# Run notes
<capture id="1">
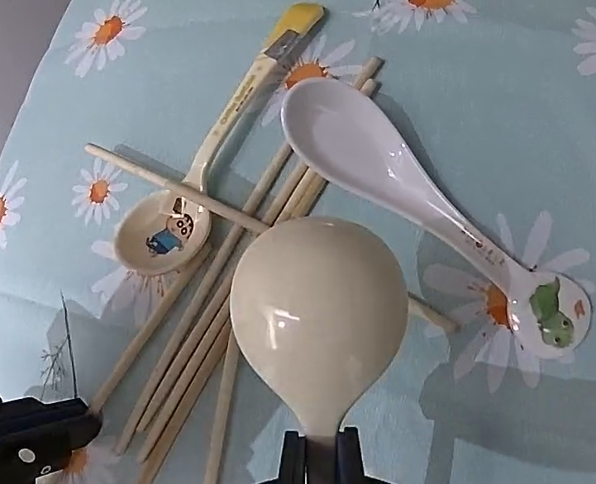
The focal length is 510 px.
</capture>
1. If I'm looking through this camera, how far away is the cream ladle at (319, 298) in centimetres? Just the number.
11.0
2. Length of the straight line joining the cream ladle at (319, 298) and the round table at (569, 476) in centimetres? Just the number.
12.2
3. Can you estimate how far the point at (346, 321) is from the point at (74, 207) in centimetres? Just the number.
19.7
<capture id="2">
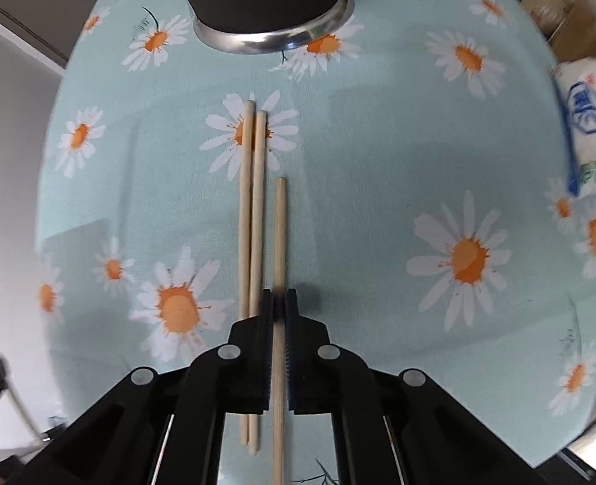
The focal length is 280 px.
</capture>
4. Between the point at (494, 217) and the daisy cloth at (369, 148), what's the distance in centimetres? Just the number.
7.9
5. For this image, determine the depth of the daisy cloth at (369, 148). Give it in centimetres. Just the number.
13.2
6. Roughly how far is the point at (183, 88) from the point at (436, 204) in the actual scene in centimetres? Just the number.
16.5
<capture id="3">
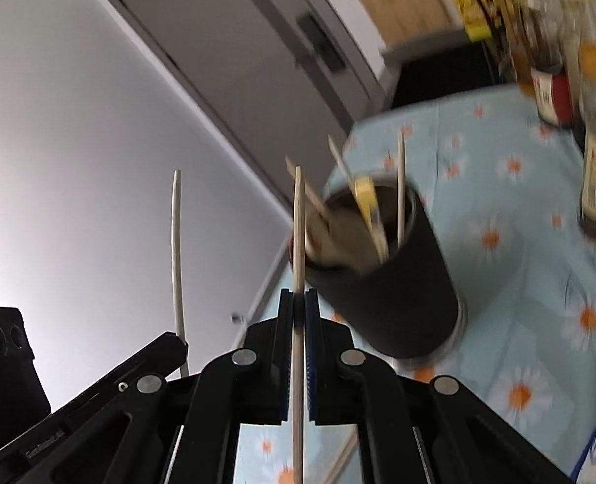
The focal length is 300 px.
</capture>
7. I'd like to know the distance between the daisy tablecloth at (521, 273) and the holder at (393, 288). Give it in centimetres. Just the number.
18.6
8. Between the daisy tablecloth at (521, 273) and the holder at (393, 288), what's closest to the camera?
holder
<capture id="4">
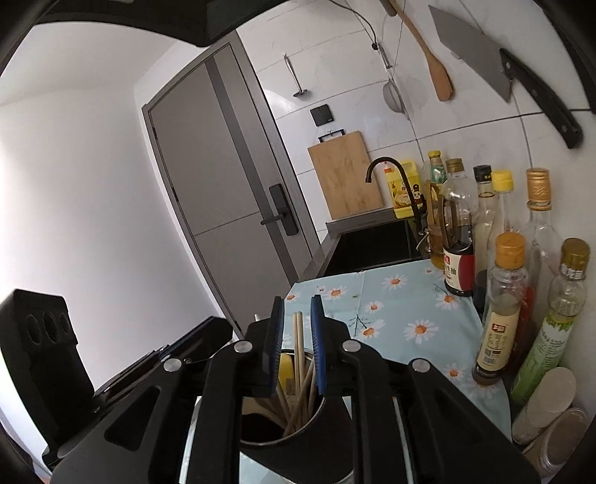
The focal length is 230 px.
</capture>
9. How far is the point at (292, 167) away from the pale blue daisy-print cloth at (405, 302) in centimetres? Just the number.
86.1
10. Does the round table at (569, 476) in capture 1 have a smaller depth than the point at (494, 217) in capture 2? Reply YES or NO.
NO.
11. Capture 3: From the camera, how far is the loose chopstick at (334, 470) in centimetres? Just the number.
23.9
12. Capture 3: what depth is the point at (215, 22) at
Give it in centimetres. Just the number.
104.6
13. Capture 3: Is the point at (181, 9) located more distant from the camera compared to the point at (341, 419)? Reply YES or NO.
YES.
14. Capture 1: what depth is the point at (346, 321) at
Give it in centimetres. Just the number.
10.9
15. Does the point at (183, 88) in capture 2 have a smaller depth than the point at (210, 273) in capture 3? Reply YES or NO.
YES.
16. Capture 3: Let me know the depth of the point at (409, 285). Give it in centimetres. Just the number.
19.6
